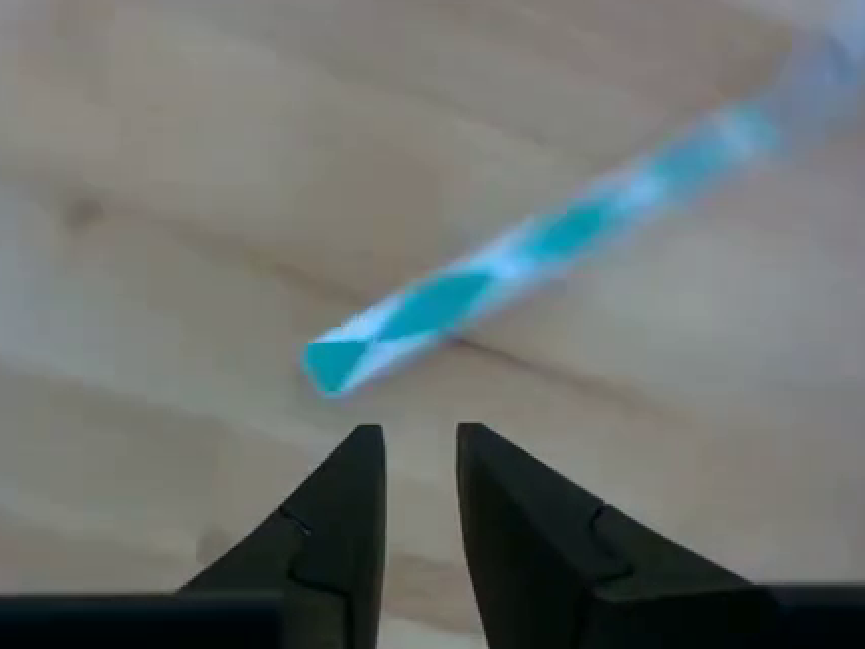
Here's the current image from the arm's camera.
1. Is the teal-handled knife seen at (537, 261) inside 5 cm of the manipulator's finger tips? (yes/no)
no
